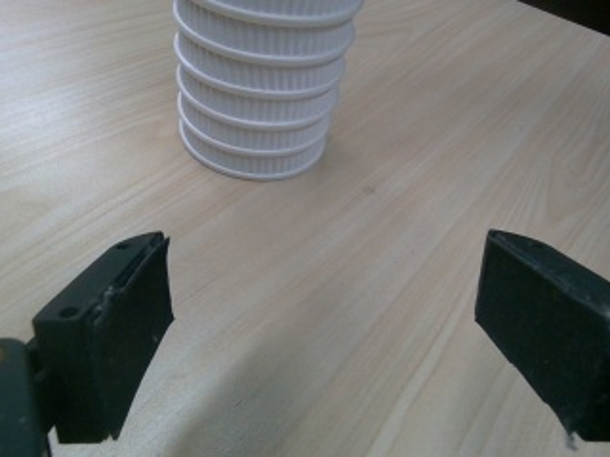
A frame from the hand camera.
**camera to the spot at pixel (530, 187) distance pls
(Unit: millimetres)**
approximately 240 mm

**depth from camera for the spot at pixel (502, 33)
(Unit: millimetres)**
approximately 400 mm

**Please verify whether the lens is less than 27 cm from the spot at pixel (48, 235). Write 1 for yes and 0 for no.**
1

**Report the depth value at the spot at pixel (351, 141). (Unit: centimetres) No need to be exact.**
approximately 24 cm

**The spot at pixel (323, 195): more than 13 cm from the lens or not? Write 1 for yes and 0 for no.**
1

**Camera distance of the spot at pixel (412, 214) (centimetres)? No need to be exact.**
approximately 21 cm

